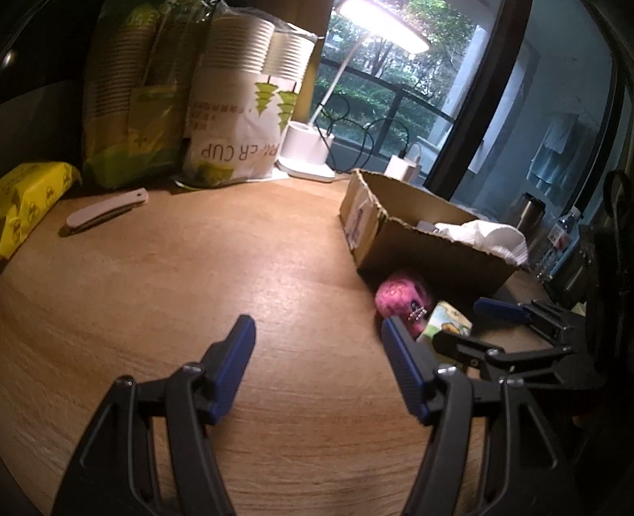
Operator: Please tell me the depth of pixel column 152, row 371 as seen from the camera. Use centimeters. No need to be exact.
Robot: It's 11 cm away.
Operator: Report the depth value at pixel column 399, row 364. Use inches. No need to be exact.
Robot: Close to 4 in.
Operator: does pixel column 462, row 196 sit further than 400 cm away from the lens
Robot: No.
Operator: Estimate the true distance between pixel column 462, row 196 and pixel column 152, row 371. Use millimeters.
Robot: The distance is about 2669 mm.
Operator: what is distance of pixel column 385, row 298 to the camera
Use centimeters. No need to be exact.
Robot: Somewhere near 19 cm.
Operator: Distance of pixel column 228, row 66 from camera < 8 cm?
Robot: No.
